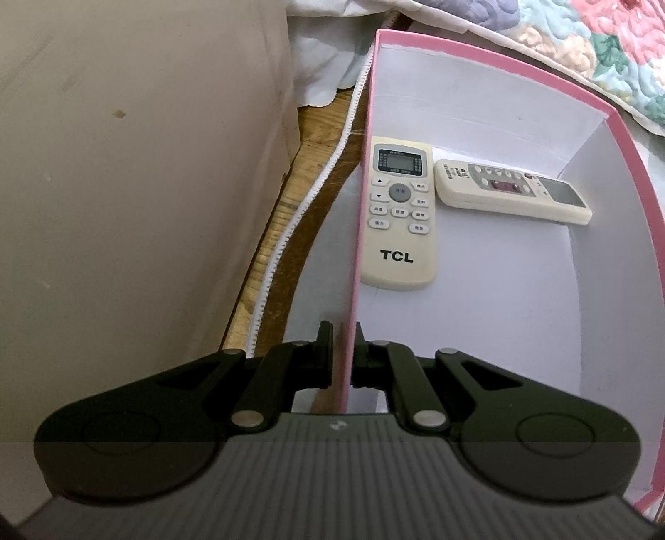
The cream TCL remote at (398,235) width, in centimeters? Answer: Around 5.0 cm, I'd say.
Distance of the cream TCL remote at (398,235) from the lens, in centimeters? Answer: 20.4 cm, roughly.
